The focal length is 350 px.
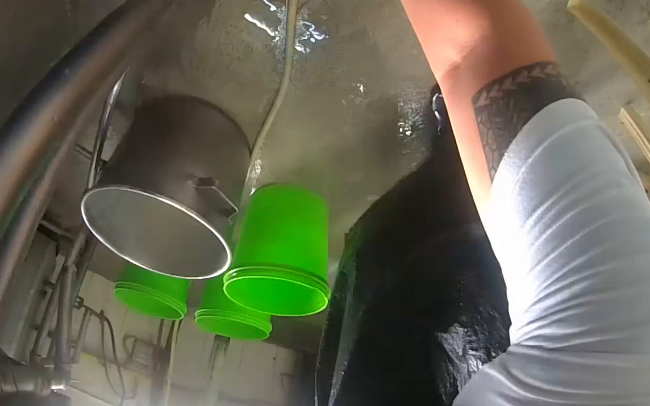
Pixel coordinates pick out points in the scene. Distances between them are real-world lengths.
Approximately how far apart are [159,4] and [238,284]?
2.840ft

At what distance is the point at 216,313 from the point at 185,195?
0.691 meters

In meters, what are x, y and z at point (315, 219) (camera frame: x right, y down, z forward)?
(-0.028, 0.049, 1.040)

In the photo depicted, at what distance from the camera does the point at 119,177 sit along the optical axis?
24.04 inches

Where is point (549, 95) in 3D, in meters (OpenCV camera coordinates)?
(0.135, -0.058, 0.169)

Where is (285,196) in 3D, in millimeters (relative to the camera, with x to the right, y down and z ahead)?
(-117, -20, 1046)

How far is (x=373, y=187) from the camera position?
1.017 metres

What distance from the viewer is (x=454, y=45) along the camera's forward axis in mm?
229

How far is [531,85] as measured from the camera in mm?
173

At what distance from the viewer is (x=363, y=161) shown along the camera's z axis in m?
0.939

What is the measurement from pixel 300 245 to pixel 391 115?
44.3 cm

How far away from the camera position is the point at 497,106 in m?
0.186

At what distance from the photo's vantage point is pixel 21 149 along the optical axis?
14.0cm

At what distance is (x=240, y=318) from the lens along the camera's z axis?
1.215 metres

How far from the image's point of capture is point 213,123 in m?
0.805
